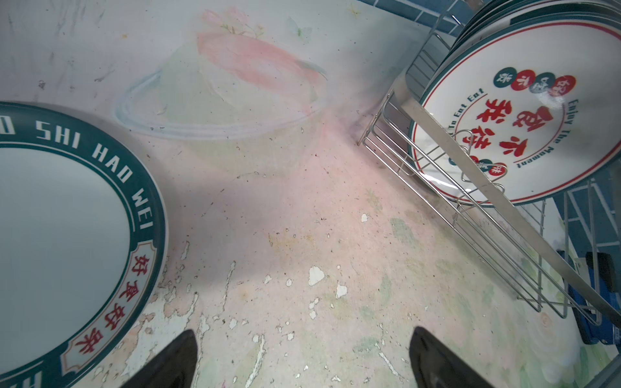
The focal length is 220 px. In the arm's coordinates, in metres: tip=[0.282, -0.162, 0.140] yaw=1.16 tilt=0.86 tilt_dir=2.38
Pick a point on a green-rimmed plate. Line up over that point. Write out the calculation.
Green-rimmed plate: at (67, 234)
Spot straight below the gripper: (248, 312)
Offset right in the image ≈ -0.150 m
Offset up in the image ≈ 0.060 m
Image right, in the arm's axes = (cos(yaw), sin(yaw)) = (cos(1.16), sin(1.16)) = (0.399, 0.917)
Image up, in the arm's axes = (-sin(yaw), cos(yaw)) = (-0.917, 0.399)
Move = offset right * image right + offset up * image up = -0.150 * (0.399, 0.917) + 0.060 * (-0.917, 0.399) = (-0.115, -0.114) m
New position = tip + move = (0.282, -0.162) + (-0.115, -0.114) = (0.167, -0.276) m
Distance to move = sqrt((-0.115)^2 + (-0.114)^2) = 0.162 m
Already lined up (within 0.02 m)? 0.162 >= 0.02, so no
